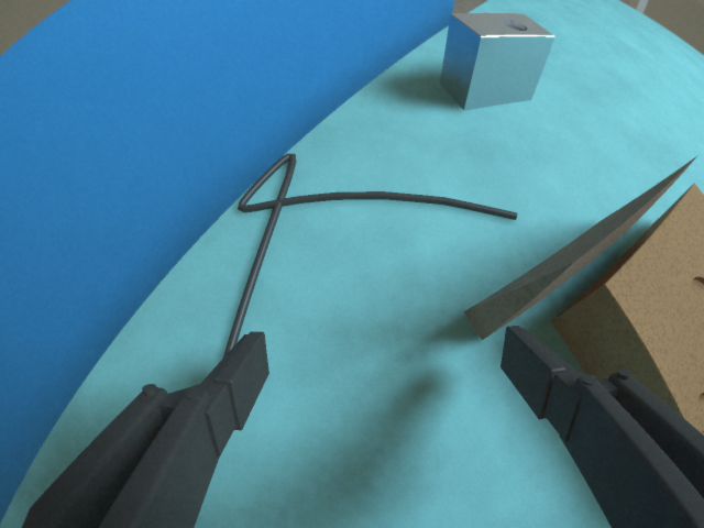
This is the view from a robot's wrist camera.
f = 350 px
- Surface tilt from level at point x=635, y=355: 90 deg
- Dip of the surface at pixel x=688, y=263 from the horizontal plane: 0 deg
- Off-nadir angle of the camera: 26 deg
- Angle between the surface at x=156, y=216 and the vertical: 0 deg
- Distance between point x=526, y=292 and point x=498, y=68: 18 centimetres
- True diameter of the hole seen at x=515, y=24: 2 centimetres
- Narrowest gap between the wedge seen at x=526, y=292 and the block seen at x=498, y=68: 12 centimetres
